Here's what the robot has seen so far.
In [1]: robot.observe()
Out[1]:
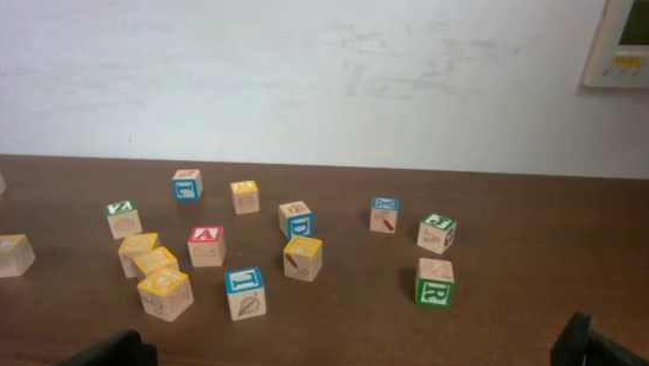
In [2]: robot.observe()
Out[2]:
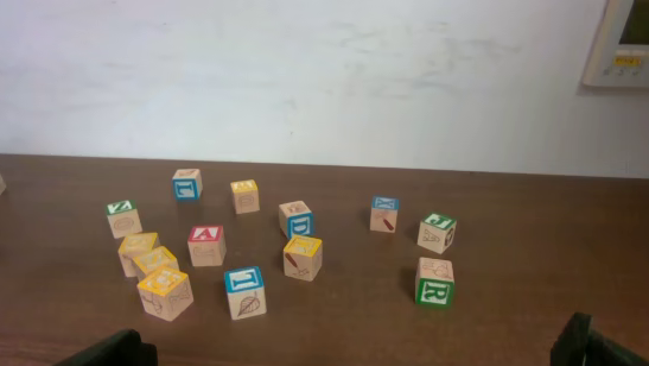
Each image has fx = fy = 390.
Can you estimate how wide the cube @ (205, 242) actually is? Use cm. 3.4 centimetres
